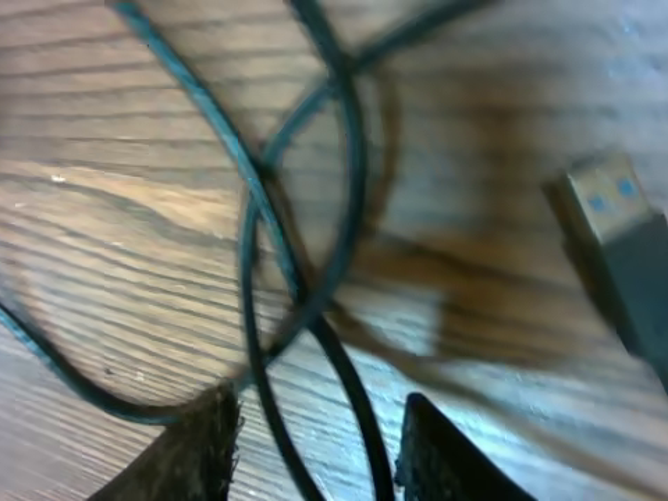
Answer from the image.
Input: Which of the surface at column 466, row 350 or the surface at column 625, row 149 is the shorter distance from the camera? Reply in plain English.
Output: The surface at column 625, row 149 is the nearer one.
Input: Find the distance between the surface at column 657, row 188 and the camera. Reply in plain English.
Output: I'd say 8.6 centimeters.
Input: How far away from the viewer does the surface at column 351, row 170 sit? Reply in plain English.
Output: Somewhere near 10.3 centimeters.
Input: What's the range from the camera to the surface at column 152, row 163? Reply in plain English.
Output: Depth: 11.8 centimeters.
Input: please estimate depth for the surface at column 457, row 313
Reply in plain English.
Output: 10.4 centimeters.
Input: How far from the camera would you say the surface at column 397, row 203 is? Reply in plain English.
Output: Approximately 10.2 centimeters.
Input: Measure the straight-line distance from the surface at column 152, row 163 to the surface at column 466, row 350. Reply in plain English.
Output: It's about 9.3 centimeters.
